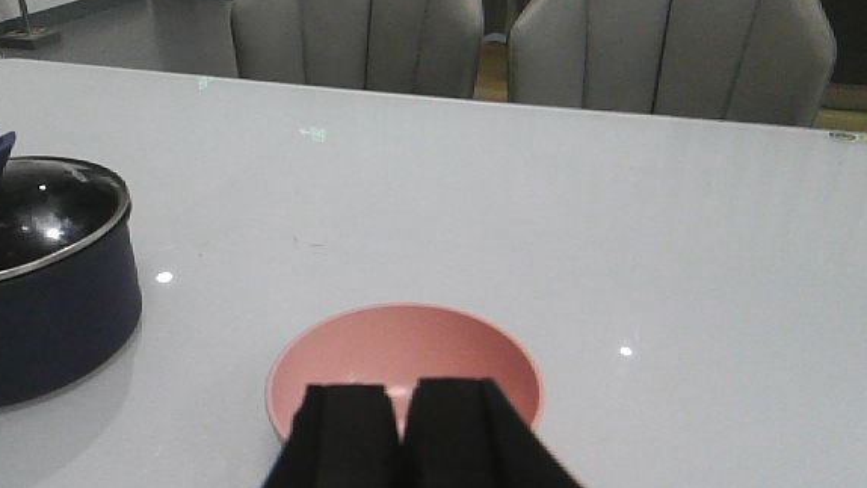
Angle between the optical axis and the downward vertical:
61°
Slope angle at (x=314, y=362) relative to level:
57°
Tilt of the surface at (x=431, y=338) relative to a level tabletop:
68°
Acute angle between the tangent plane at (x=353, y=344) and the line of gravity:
22°
